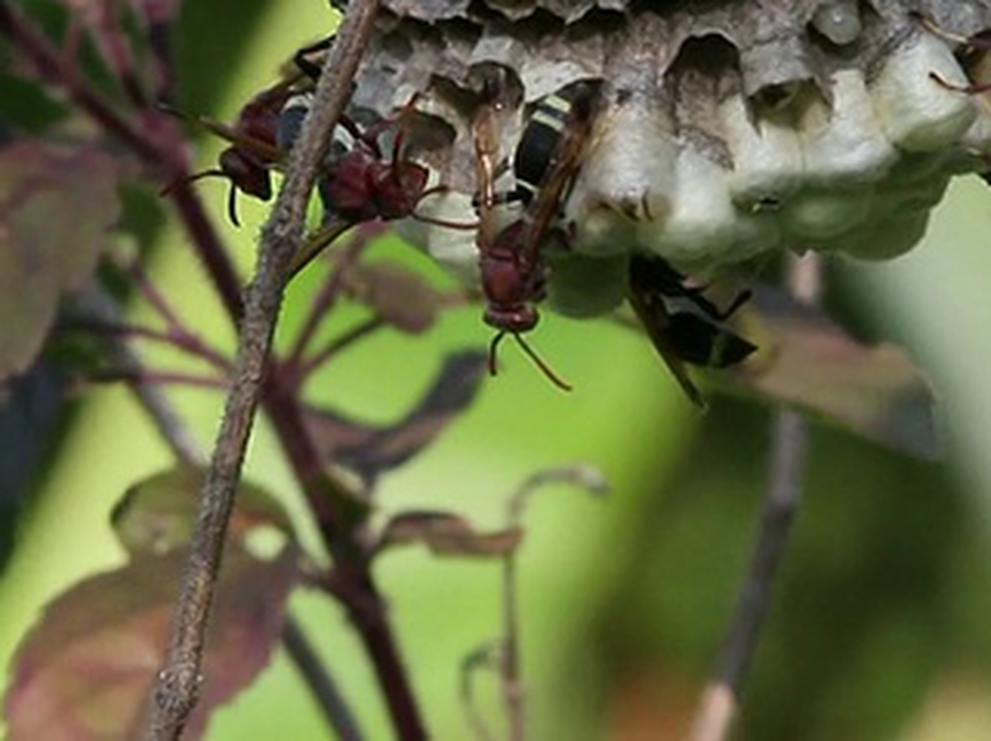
1. How much is the width of the red wasp at 538,211? Use a full sentence.
Measured across, the red wasp at 538,211 comes to 0.6cm.
2. Measure the red wasp at 538,211 for me, longest side. Use a full sentence.
Measured end to end, the red wasp at 538,211 is approximately 2.0cm.
3. What is the depth value of the red wasp at 538,211? Use a full sentence.
The depth of the red wasp at 538,211 is 31.5cm.
